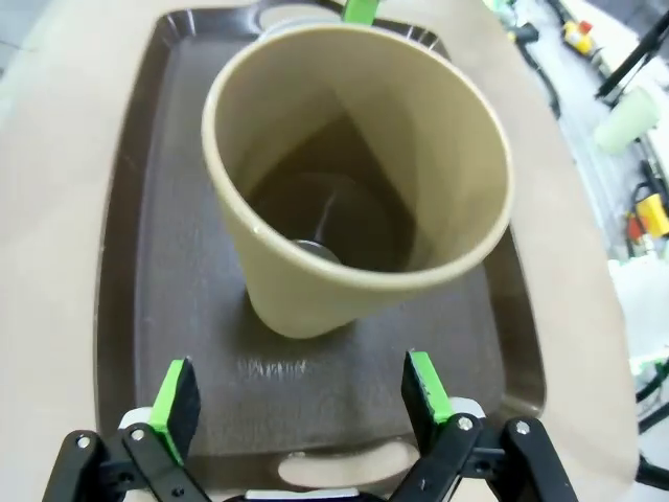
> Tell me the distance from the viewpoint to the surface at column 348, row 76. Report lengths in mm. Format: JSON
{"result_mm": 127}
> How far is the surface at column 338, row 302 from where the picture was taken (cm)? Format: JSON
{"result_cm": 10.2}
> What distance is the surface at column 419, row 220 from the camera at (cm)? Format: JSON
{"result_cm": 16.7}
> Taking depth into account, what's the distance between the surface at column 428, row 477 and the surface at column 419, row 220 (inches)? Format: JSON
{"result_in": 4.6}
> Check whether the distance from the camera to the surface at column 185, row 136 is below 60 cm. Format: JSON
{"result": true}
